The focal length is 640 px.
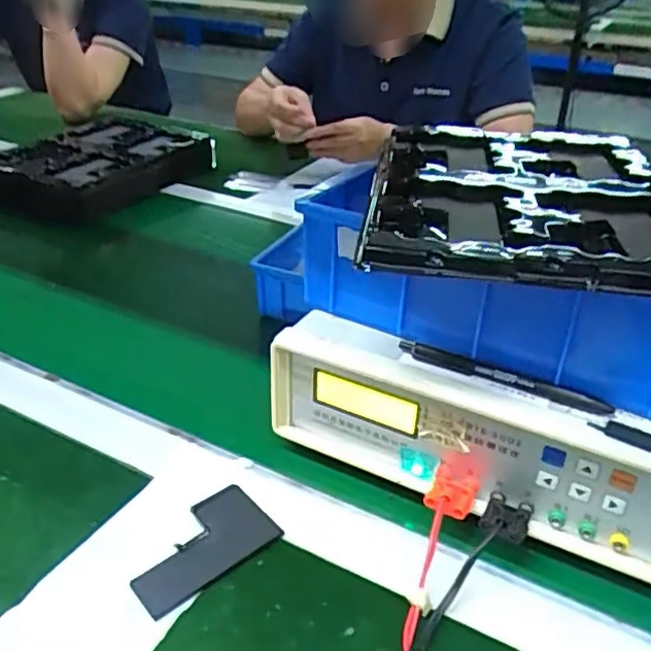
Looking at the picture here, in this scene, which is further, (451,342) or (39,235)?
(39,235)

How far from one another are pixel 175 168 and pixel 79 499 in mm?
724

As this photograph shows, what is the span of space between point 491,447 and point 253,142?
103.5 cm

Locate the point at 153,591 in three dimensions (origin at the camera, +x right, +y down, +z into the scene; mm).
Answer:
(-106, 164, 393)

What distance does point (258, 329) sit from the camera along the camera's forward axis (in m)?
0.730

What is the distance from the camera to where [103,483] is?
18.68 inches

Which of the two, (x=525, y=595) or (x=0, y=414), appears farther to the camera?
(x=0, y=414)

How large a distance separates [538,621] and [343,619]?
12.0cm

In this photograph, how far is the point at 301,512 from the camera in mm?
473

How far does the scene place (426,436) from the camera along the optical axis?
0.443 meters

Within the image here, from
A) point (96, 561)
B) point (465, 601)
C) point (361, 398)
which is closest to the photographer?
point (465, 601)

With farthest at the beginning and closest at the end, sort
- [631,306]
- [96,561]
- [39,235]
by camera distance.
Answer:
[39,235], [96,561], [631,306]

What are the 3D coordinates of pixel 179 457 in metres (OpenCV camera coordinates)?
(-0.119, 0.108, 0.520)

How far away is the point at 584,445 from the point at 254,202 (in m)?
0.789

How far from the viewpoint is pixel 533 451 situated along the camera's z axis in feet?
1.328

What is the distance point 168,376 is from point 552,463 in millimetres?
396

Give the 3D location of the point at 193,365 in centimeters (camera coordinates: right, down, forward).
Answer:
(-13.2, 4.0, 63.8)

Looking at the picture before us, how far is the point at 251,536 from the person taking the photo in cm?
43.2

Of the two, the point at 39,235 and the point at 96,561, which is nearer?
the point at 96,561

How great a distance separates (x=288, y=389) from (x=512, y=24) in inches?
41.47

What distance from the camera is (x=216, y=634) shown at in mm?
374

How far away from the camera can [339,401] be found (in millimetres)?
470

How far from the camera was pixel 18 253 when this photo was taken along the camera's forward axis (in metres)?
0.884
